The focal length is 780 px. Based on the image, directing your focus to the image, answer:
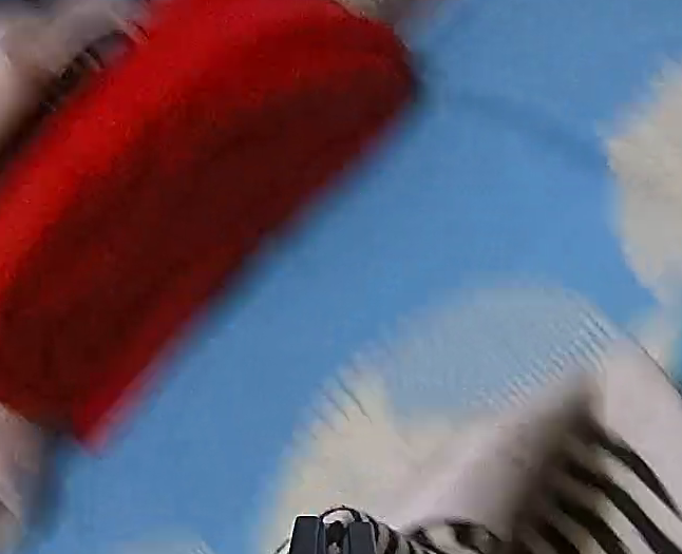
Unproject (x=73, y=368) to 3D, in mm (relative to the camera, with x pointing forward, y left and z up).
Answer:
(889, 313, -104)

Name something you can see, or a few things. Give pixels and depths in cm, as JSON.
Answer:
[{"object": "blue sheet", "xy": [450, 175], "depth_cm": 66.2}]

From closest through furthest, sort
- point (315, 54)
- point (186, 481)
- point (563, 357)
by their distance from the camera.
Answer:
point (563, 357) < point (186, 481) < point (315, 54)

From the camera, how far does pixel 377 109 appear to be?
31.82 inches

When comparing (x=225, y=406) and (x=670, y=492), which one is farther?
(x=225, y=406)

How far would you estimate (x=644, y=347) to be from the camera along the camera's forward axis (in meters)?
0.38

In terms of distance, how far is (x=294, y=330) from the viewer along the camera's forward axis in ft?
2.31

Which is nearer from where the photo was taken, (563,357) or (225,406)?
(563,357)

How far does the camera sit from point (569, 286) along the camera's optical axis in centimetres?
45.6

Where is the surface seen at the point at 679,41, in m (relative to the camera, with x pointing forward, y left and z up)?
(0.521, -0.243, 0.174)

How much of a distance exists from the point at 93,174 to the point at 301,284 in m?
0.24

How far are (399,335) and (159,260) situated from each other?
368mm

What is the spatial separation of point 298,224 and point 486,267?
357 mm

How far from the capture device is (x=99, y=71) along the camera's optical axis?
2.830 feet

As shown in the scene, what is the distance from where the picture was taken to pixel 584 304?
1.435 feet

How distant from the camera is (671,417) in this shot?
1.056ft

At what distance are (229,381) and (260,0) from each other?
39.8cm

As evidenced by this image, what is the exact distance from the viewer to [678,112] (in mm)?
472
